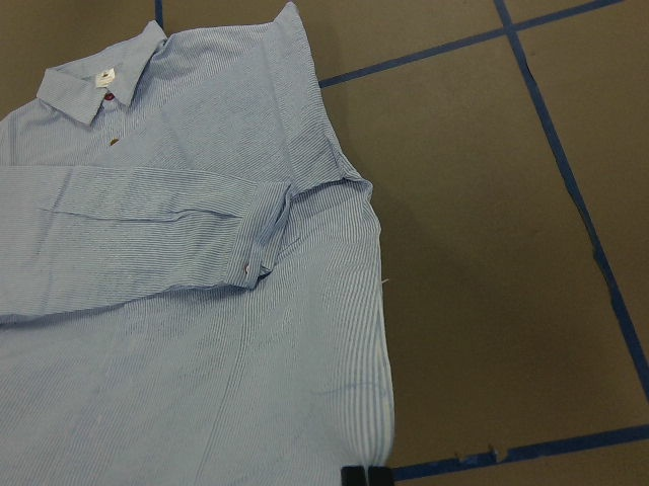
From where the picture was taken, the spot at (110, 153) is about 54.7 cm away.
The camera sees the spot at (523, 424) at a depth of 37.5 cm.
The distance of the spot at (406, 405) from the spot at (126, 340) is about 25.6 cm.
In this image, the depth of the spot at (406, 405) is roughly 39.8 cm.
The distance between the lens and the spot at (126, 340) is 42.6 cm.
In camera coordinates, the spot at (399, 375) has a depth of 40.7 cm.
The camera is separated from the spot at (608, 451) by 35.7 cm.
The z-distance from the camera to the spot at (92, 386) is 41.2 cm.
